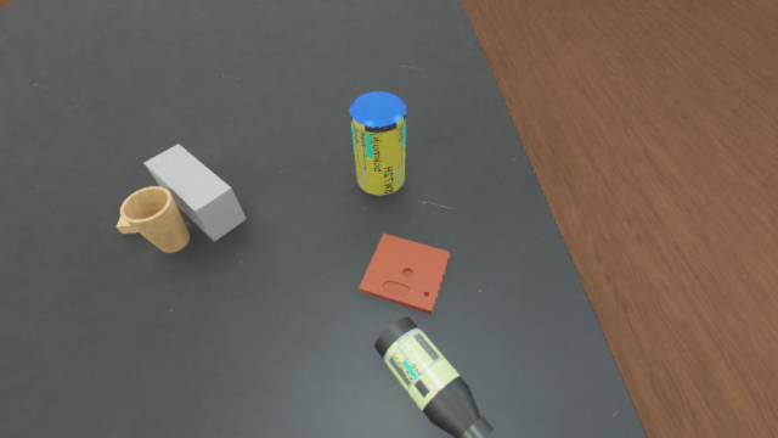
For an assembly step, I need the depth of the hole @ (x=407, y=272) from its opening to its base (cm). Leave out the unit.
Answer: 0.5
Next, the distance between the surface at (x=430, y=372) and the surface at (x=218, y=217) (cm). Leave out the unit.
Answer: 30.6
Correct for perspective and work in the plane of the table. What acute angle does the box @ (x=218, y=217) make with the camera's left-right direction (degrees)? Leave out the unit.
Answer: 42
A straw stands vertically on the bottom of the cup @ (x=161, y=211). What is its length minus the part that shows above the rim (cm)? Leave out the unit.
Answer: 6.5
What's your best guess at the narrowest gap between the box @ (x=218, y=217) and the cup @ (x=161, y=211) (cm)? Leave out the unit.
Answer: 0.6
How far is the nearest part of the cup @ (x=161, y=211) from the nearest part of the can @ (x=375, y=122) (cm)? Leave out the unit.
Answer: 21.7
